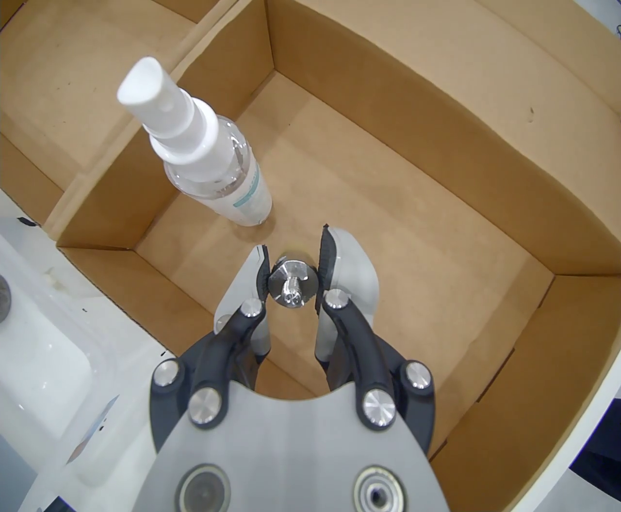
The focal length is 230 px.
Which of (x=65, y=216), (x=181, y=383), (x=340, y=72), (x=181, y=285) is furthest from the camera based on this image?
(x=181, y=285)

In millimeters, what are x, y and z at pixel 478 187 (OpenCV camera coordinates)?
(137, -46, 168)

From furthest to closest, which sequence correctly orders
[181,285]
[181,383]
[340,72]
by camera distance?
[181,285] → [340,72] → [181,383]

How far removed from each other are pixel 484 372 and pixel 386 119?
222 millimetres

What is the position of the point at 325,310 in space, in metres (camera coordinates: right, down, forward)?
(0.009, 0.023, 0.087)

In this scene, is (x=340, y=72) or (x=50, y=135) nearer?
(x=340, y=72)

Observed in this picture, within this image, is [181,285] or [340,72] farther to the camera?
[181,285]

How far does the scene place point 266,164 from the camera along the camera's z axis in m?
0.20

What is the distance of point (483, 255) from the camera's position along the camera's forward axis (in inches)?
7.35

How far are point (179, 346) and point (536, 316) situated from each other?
0.27m

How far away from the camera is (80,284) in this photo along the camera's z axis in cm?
12.2

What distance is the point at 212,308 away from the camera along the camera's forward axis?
0.19 meters

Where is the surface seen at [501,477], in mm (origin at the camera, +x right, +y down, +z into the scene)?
(131, 148, 128)

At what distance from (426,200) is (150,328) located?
218 millimetres

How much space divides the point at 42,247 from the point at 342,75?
22.6cm

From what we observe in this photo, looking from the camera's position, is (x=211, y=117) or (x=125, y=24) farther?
(x=125, y=24)

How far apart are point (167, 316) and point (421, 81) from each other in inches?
8.52

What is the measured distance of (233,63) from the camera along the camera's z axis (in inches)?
6.23

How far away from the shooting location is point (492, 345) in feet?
0.60

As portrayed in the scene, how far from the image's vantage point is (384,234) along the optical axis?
190mm

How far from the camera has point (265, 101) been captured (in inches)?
7.79

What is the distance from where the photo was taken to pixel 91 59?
0.21 meters

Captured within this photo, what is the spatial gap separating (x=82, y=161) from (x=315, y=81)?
0.719 feet
